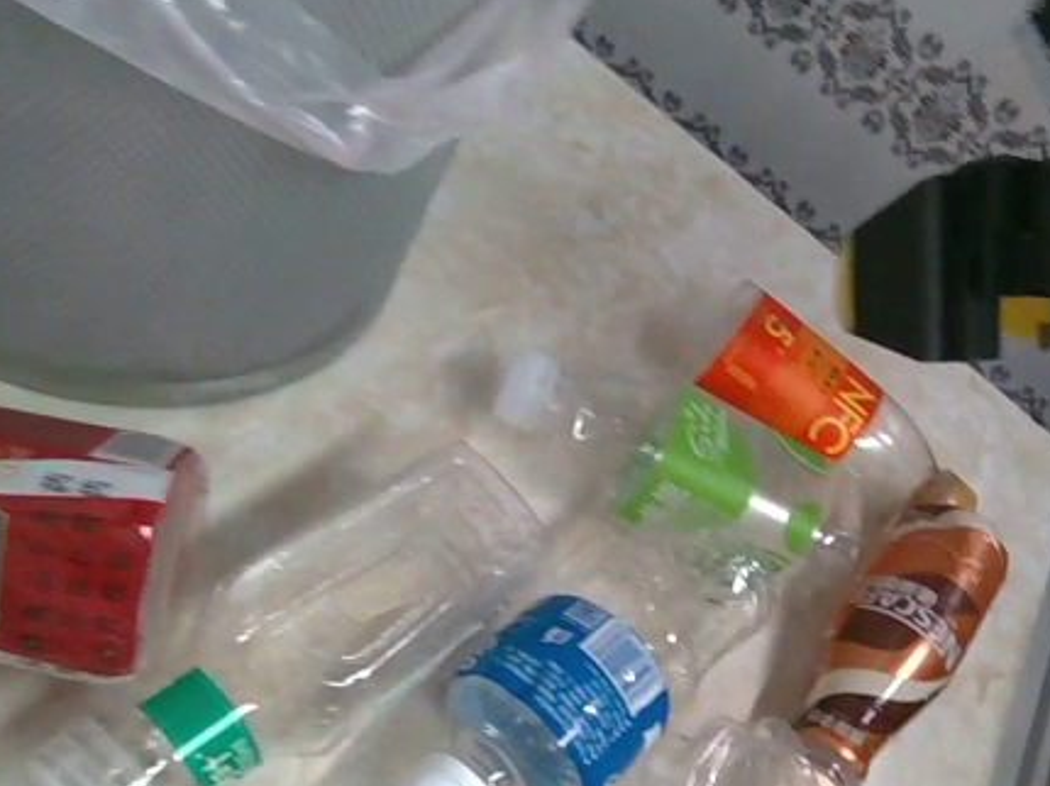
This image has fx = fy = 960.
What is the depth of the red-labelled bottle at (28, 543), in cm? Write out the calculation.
Actual size ≈ 6.8 cm
Edge pixels: (7, 663), (52, 418)
Size in pixels = √((52 - 7)² + (663 - 418)²) = 249 px
Depth = focal length × actual size / size in pixels = 960 × 6.8 / 249 = 26.2 cm
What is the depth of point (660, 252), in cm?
52.3
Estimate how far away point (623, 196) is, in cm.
53.2
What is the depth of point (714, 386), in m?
0.433
